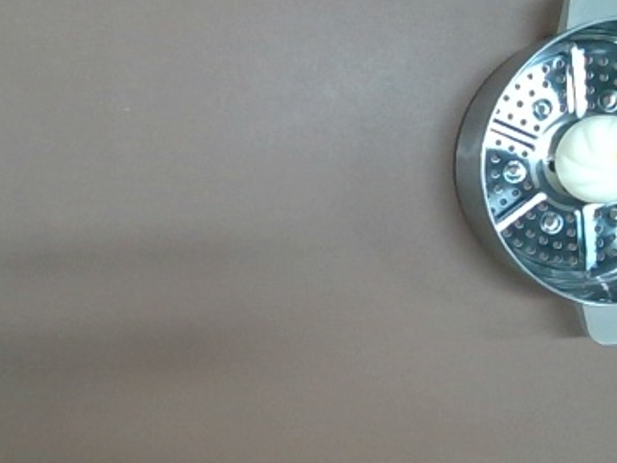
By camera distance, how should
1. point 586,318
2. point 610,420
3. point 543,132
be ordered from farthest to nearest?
1. point 610,420
2. point 543,132
3. point 586,318

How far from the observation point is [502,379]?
0.658 metres

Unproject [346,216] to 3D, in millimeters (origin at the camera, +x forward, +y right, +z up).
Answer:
(628, 35, 13)

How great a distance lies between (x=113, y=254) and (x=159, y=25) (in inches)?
8.47

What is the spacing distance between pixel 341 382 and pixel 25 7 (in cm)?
45.5

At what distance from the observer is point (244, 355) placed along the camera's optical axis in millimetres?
640

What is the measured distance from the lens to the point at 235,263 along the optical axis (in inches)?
24.72

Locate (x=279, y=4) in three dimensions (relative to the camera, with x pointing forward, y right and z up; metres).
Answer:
(0.600, -0.027, 0.203)

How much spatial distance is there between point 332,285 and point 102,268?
0.716 feet

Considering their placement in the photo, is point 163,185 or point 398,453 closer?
point 163,185

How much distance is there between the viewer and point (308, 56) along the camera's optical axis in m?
0.607

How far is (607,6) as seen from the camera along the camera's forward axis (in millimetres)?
552

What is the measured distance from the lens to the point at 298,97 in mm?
611

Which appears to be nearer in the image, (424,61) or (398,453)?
(424,61)

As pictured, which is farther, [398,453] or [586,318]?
[398,453]

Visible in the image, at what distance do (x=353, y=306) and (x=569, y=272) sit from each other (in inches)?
8.00

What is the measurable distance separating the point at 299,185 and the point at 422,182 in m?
0.113

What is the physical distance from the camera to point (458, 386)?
65.6cm

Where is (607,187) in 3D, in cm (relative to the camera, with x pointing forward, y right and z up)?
(59.6, 25.7, 3.8)

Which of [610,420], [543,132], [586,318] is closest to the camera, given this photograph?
[586,318]

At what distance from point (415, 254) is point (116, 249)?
0.923ft

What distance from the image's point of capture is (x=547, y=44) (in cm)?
54.2

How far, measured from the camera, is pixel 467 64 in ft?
2.023
